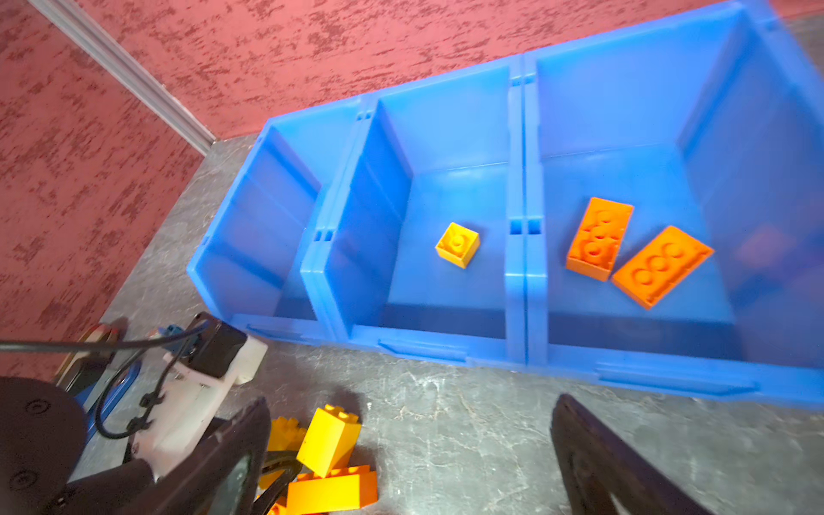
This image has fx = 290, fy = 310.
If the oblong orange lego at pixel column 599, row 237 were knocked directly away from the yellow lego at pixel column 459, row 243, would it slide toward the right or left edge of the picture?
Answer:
right
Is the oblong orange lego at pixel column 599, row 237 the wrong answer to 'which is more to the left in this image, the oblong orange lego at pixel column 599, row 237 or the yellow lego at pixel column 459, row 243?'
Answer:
yes
